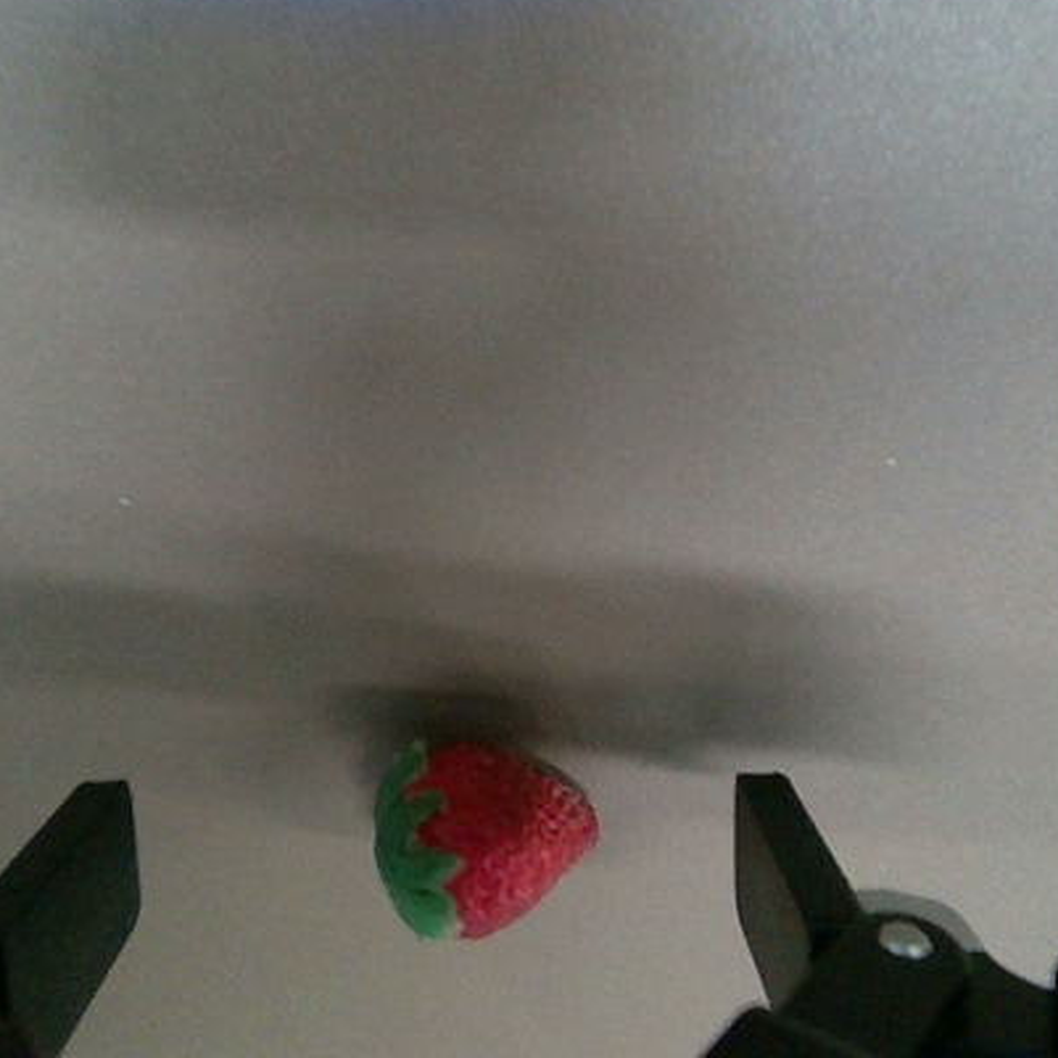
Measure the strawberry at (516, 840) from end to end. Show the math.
Physical size ≈ 3.6 cm
Opposite edges: (375, 840), (594, 840)
Size in the image = 594 - 375 = 219 px
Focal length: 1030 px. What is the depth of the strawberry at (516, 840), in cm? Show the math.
Distance = focal length * physical size / size in the image = 1030 * 3.6 / 219 = 16.9 cm
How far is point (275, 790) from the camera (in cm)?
18.2
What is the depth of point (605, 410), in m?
0.150
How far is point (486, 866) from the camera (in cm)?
15.5
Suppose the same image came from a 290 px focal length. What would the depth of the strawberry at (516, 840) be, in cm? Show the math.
Distance = focal length * physical size / size in the image = 290 * 3.6 / 219 = 4.8 cm
